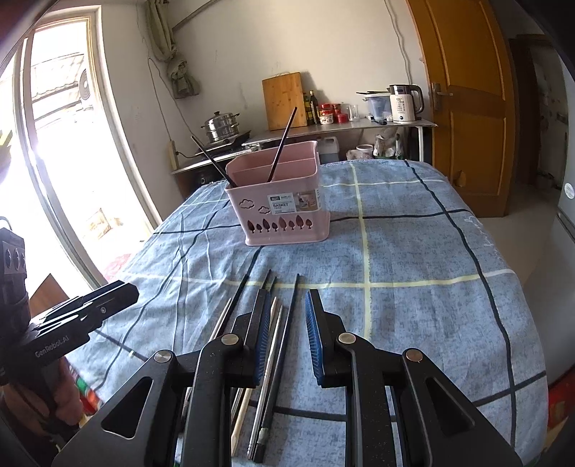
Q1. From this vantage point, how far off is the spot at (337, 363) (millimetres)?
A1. 70mm

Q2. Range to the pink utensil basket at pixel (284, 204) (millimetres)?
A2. 328mm

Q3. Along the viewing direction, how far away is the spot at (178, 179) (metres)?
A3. 1.563m

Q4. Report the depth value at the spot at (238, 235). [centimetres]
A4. 42.2cm

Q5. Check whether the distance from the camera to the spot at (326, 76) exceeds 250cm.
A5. no

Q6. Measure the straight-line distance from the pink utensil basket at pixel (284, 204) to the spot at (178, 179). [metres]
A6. 1.565m

